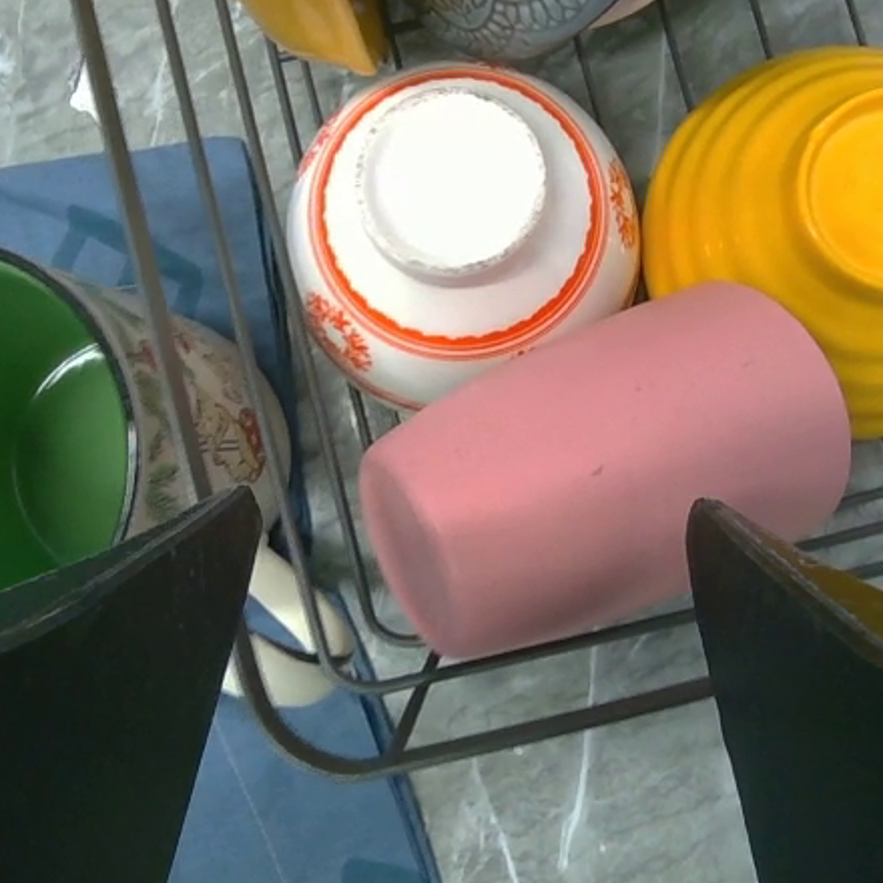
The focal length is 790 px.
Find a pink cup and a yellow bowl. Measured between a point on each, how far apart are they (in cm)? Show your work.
Pink cup: pixel (528, 504), depth ≈ 16.3 cm
Yellow bowl: pixel (849, 183), depth ≈ 20.7 cm
Gap across the image ≈ 11.8 cm
Depth gap = 20.7 - 16.3 = 4.4 cm
Distance = √(gap across the image² + depth gap²) = √(11.8² + 4.4²) = 12.6 cm
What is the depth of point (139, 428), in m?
0.170
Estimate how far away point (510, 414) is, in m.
0.171
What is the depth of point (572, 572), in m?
0.167
